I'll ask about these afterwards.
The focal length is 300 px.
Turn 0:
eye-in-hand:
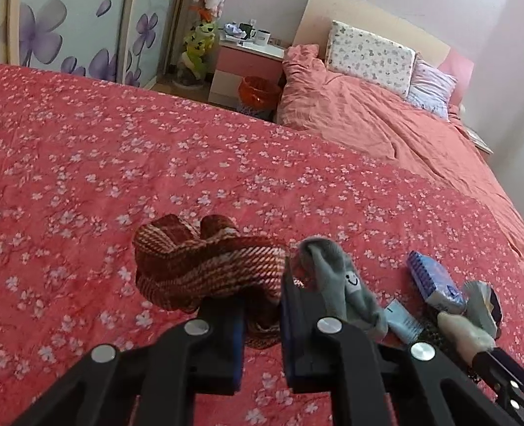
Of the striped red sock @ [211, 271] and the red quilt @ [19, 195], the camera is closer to the striped red sock.
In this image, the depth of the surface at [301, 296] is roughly 0.1 meters.
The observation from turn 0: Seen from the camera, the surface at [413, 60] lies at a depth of 1.8 meters.
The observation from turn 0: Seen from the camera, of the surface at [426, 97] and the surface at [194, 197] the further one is the surface at [426, 97].
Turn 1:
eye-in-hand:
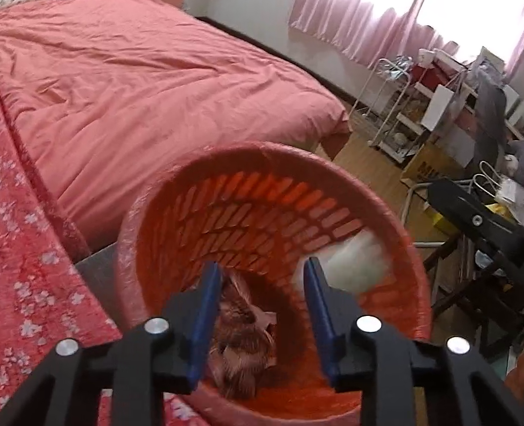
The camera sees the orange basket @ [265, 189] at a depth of 0.3 meters.
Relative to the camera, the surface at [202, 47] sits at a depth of 1.0 meters.
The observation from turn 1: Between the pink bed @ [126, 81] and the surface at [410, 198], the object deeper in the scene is the surface at [410, 198].
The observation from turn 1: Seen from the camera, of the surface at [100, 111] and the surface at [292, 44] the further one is the surface at [292, 44].
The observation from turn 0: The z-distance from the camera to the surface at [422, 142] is 1.4 meters.
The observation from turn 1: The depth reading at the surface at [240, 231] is 0.4 meters.
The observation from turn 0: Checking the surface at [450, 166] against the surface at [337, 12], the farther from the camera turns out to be the surface at [337, 12].
